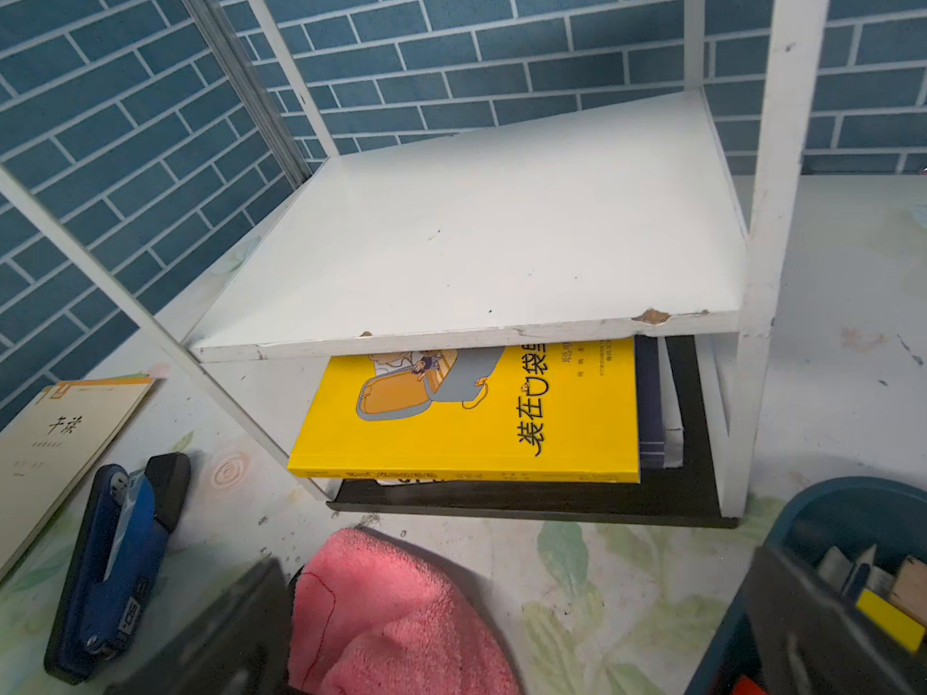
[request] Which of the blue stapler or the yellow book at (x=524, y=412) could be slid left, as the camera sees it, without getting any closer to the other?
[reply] the blue stapler
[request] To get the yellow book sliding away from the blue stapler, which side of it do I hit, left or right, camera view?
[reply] left
